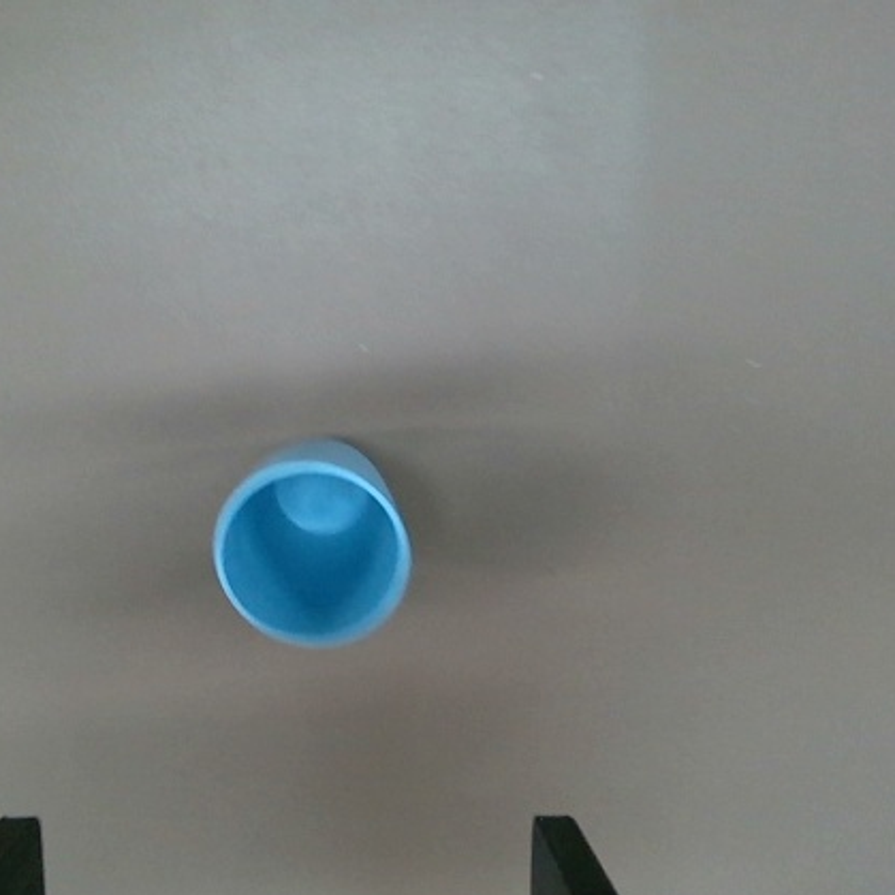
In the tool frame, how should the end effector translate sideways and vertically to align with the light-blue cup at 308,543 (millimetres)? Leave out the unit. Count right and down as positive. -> [-8, -27]
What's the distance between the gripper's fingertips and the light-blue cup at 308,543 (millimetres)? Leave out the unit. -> 277
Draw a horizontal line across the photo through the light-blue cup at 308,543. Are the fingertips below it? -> yes
